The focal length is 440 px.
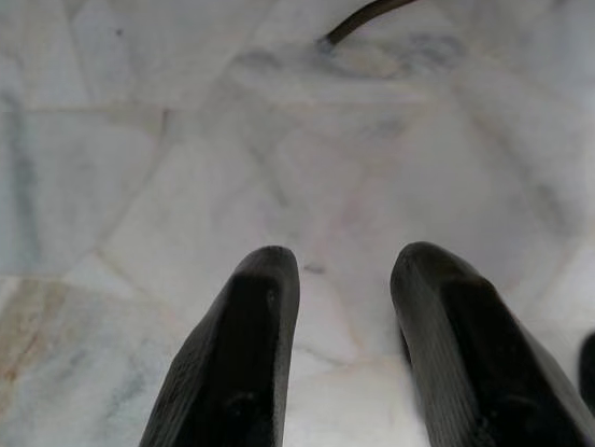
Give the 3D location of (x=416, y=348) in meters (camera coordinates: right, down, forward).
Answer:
(0.023, 0.024, 0.083)

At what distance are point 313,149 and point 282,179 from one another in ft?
0.238

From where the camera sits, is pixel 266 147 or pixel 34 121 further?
pixel 34 121

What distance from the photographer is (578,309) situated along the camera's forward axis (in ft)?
1.991

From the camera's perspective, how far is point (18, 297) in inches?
32.23

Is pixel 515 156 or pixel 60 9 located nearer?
pixel 515 156

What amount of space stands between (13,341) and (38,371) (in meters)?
0.077

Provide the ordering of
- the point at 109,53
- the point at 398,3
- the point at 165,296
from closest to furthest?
the point at 398,3
the point at 165,296
the point at 109,53

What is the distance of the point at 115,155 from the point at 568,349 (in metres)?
0.823

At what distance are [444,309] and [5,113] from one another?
41.15 inches

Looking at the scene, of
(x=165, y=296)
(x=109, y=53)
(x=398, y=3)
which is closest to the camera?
(x=398, y=3)

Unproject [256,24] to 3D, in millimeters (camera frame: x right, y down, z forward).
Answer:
(-75, -369, 820)

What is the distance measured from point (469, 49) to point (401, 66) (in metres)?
0.122

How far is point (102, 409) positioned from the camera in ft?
2.404

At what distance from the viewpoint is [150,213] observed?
79.5cm

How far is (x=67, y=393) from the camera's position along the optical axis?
0.754 metres

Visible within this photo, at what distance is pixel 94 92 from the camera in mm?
860

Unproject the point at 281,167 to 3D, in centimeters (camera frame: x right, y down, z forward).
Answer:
(-2.7, -9.4, 74.3)

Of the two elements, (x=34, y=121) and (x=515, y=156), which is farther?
(x=34, y=121)

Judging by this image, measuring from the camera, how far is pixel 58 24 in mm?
893

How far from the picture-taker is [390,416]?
25.23 inches

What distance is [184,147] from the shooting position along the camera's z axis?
808 millimetres

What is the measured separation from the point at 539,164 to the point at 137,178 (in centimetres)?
68.6
